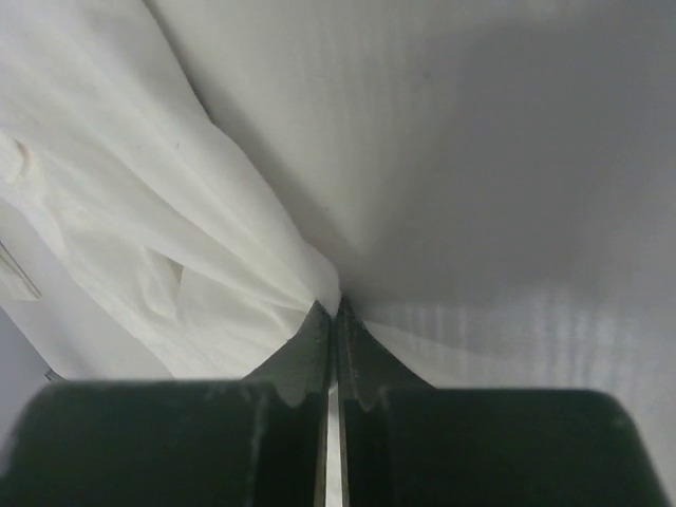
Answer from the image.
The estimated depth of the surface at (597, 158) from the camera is 7.9 cm.
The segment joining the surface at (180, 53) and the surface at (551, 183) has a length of 11.2 cm.
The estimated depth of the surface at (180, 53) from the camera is 12.6 cm.
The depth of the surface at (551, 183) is 8.6 cm.
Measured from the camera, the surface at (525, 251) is 9.8 cm away.
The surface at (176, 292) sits 20.4 cm from the camera.
